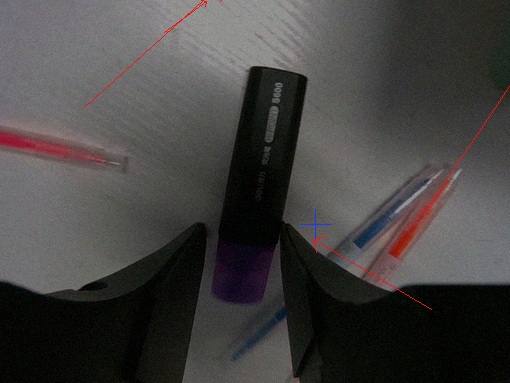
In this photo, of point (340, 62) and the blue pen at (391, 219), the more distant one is the blue pen at (391, 219).
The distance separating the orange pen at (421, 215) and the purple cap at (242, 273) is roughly 9.3 centimeters.
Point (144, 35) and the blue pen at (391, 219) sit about 13.8 centimeters from each other.
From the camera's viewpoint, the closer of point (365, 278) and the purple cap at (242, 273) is the purple cap at (242, 273).
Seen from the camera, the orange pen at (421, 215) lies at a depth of 15.5 centimeters.
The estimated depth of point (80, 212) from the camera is 14.1 centimeters.
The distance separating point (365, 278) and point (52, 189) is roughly 15.7 centimeters.
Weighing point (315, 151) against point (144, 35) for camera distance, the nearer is point (144, 35).
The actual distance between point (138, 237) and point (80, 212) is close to 2.8 centimeters.
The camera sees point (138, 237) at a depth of 14.7 centimeters.
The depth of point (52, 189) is 13.6 centimeters.
